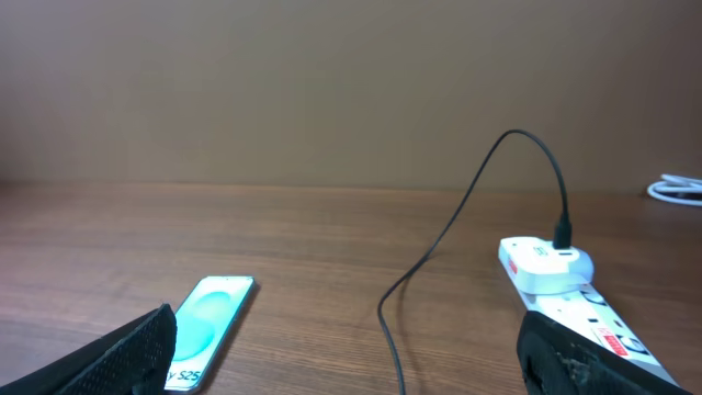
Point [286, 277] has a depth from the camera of seventeen inches.
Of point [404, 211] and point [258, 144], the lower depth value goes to point [404, 211].
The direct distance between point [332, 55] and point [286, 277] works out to fourteen inches.
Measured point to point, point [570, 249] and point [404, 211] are ten inches apart.
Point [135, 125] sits twenty-nine inches from the camera.
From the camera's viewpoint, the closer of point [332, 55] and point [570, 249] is point [570, 249].
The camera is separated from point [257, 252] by nineteen inches.
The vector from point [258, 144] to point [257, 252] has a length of eleven inches.
